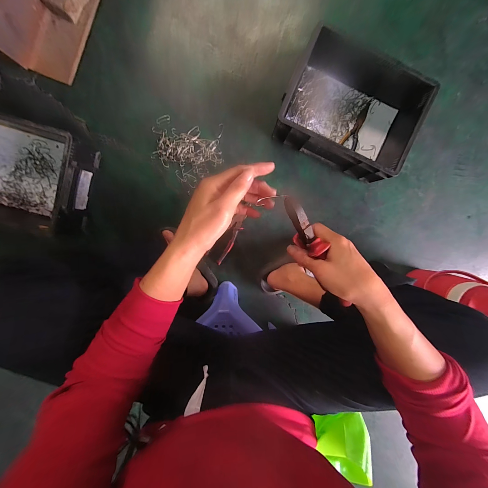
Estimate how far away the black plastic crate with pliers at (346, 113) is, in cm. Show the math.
Edge pixels: (292, 75), (416, 135)
Actual size parallel to the image plane ≈ 37.2 cm
Size in pixels = √((416 − 292)² + (135 − 75)²) = 138 px
Focal length ≈ 210 px
Distance = focal length × actual size ÷ size in pixels = 210 × 37.2 ÷ 138 = 56.6 cm
